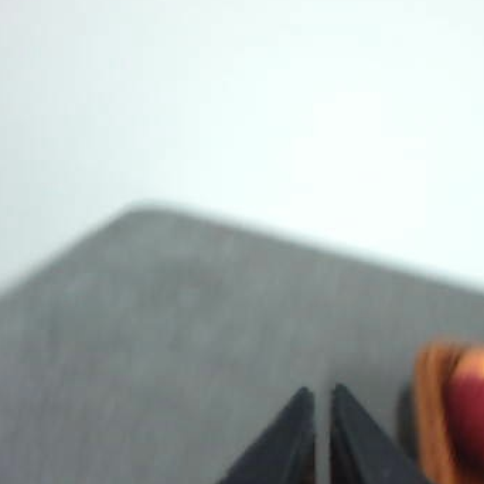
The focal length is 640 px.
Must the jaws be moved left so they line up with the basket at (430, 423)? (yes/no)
no
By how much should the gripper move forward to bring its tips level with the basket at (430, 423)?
approx. 22.5 centimeters
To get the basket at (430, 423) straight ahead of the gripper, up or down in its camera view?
down
